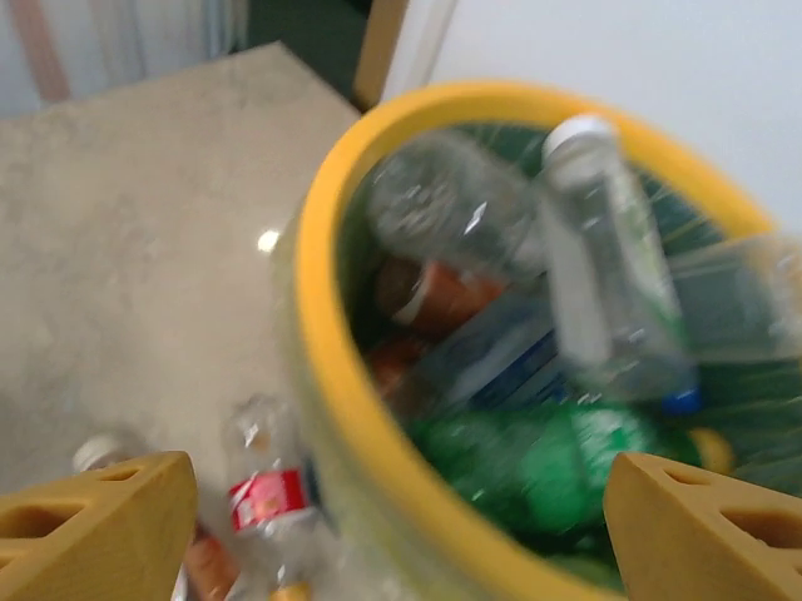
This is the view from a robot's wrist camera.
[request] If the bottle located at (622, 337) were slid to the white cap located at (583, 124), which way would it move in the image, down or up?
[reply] up
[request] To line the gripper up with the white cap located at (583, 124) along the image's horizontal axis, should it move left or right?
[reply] right
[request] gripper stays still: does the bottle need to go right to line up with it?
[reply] no
